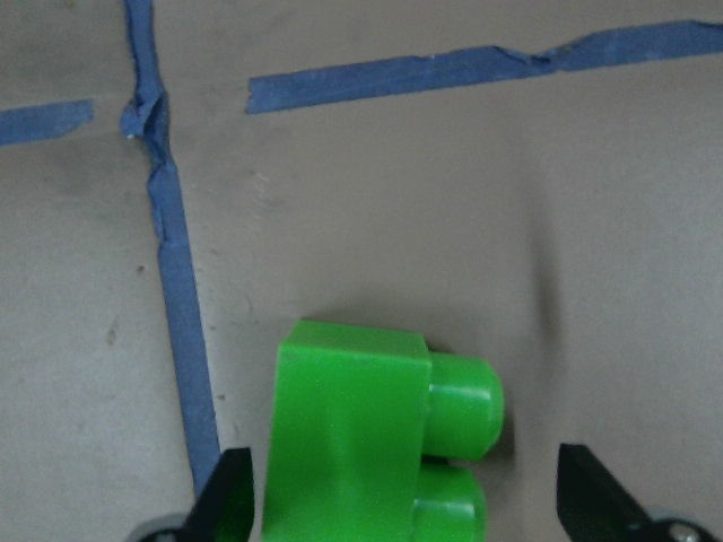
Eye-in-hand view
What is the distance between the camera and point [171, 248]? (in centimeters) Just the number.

16

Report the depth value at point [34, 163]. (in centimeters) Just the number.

16

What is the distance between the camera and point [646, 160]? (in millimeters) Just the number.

151

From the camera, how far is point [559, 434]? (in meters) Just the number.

0.16

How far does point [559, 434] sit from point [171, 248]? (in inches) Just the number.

5

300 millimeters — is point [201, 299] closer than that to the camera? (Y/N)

Y

